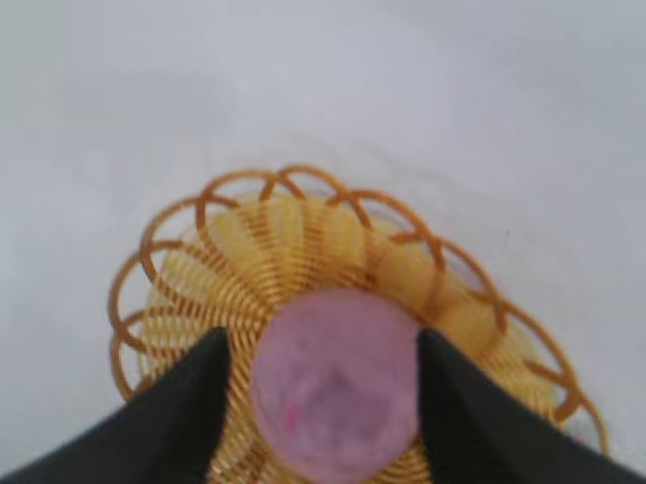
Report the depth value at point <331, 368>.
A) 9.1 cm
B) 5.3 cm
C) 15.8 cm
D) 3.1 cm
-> C
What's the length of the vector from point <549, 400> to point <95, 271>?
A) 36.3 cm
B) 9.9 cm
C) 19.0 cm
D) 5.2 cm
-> C
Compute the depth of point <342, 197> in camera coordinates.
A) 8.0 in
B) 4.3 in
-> A
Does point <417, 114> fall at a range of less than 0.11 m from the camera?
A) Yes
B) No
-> B
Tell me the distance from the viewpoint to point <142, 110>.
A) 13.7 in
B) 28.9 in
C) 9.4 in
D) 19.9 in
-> C
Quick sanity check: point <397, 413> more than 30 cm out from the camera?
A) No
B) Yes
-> A
